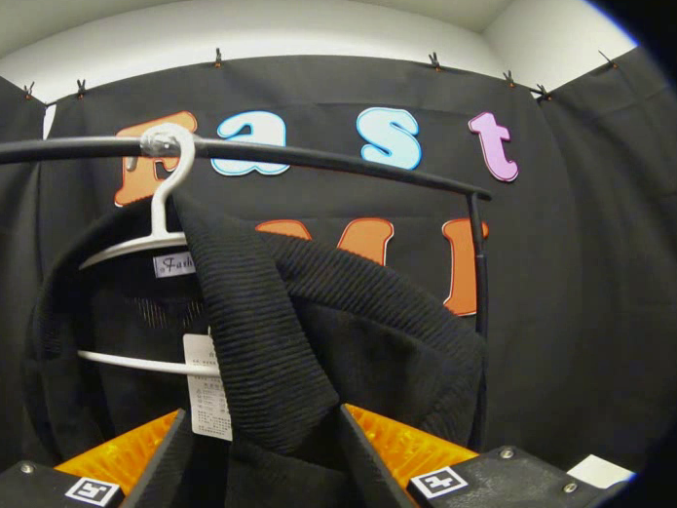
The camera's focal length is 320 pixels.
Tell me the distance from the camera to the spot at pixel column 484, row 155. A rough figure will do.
roughly 100 cm

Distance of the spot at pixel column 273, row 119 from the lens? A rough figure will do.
roughly 88 cm

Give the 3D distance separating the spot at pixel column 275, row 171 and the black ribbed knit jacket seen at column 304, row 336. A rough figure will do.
roughly 80 cm

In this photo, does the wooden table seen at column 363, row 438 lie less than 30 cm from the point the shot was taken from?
wooden table not found

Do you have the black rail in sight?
yes

